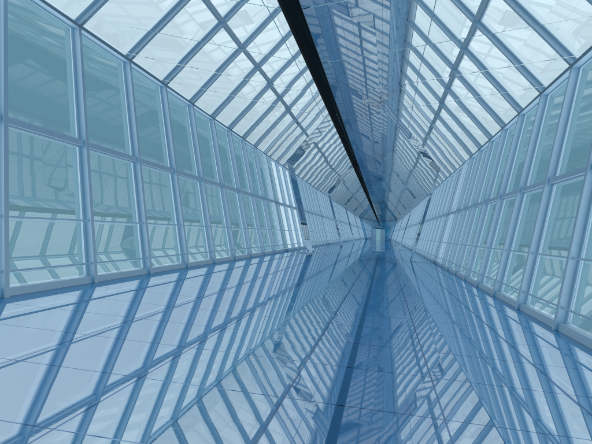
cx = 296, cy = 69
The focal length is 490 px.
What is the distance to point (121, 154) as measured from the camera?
9890 mm

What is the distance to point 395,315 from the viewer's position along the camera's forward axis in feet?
22.5

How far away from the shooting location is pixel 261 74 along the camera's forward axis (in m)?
9.24

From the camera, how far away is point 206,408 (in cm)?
291

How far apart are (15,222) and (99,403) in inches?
1695

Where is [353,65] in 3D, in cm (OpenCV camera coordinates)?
(94, -7, 798)

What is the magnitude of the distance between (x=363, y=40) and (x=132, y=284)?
17.9 ft

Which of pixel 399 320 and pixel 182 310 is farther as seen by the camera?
pixel 399 320

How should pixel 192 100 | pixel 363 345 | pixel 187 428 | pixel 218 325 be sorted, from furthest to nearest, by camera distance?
1. pixel 192 100
2. pixel 218 325
3. pixel 363 345
4. pixel 187 428

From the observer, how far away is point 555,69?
972cm

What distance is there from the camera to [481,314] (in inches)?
296

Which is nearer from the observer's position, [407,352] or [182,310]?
[407,352]

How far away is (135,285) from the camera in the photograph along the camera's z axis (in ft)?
25.7

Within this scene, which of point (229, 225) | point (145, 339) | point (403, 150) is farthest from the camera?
point (403, 150)

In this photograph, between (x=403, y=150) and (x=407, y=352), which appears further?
(x=403, y=150)

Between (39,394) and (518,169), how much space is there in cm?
2536

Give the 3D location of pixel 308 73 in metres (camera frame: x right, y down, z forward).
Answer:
(0.21, 0.06, 8.28)

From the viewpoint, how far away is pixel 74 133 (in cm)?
3998

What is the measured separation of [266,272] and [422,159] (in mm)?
9824

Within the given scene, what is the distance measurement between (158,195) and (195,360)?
99.3 feet

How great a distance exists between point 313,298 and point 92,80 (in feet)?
127

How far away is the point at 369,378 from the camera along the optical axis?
375 cm

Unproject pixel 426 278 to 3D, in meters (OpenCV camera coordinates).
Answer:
(3.59, 5.74, 13.41)
